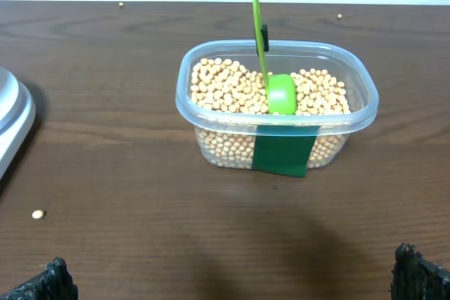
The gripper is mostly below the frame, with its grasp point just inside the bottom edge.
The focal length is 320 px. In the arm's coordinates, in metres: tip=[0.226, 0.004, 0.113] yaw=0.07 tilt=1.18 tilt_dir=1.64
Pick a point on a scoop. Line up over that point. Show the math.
Scoop: at (280, 87)
Going straight down, the gripper lands: below the picture
Offset right in the picture ≈ 0.048 m
Offset up in the picture ≈ 0.210 m
Picture right, in the arm's axes = (cos(yaw), sin(yaw)) = (cos(0.07), sin(0.07)) = (0.998, 0.070)
Picture up, in the arm's axes = (-sin(yaw), cos(yaw)) = (-0.070, 0.998)
Move = offset right × picture right + offset up × picture up = 0.048 × (0.998, 0.070) + 0.210 × (-0.070, 0.998) = (0.033, 0.213) m
Target = tip + move = (0.226, 0.004) + (0.033, 0.213) = (0.259, 0.217) m
Distance to move = √(0.033² + 0.213²) = 0.216 m
Lined up before moving (within 0.02 m)? 0.216 ≥ 0.02, so no
